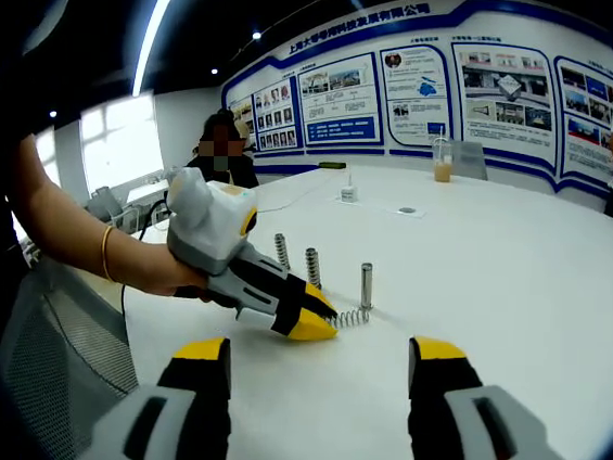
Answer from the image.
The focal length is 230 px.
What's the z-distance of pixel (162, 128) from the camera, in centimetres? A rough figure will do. 363
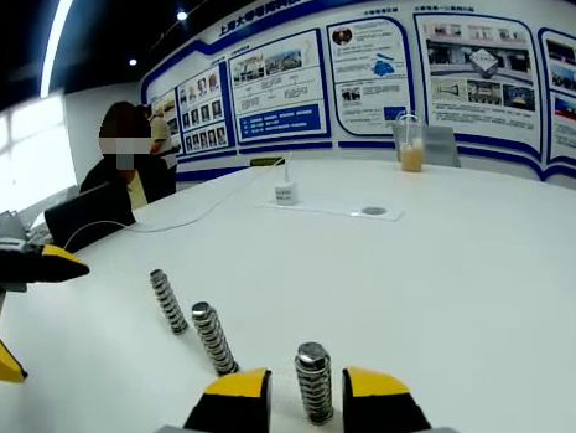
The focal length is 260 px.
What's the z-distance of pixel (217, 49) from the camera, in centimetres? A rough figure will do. 266
